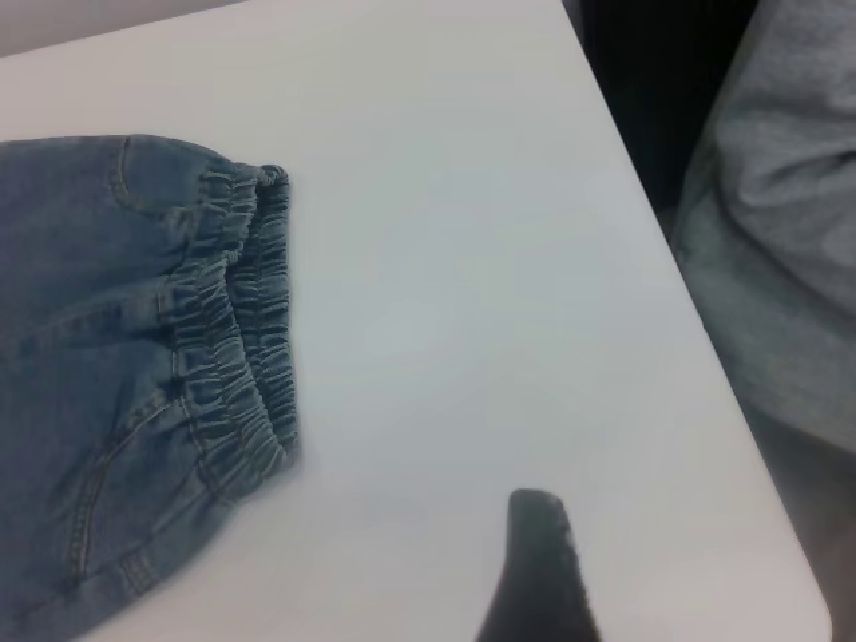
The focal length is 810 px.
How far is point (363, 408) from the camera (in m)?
0.464
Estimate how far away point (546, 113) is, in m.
0.574
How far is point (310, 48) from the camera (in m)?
0.639
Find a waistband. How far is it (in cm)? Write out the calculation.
Position in the image: (241, 321)
Edge pixels: (173, 330), (287, 326)
Size in pixels = √((287 − 173)² + (330 − 326)²) = 114 px
Real size ≈ 6.7 cm
Distance = focal length × real size ÷ size in pixels = 810 × 6.7 ÷ 114 = 47.6 cm
